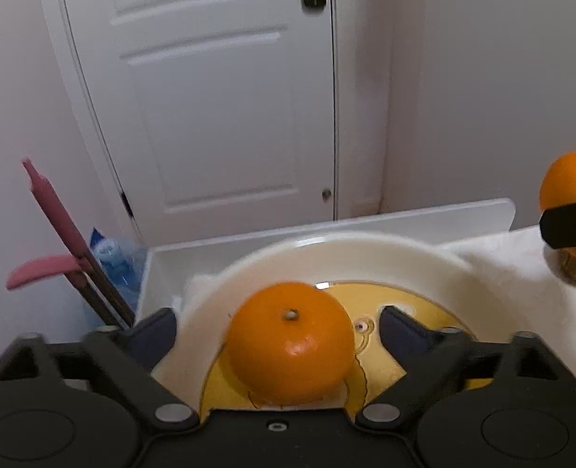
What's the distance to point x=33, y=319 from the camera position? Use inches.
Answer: 23.4
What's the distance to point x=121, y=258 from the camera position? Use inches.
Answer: 26.2
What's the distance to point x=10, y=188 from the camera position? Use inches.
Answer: 22.5
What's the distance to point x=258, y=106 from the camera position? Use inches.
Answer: 39.5
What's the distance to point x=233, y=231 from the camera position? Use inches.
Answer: 51.6
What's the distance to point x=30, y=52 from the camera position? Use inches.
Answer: 24.5
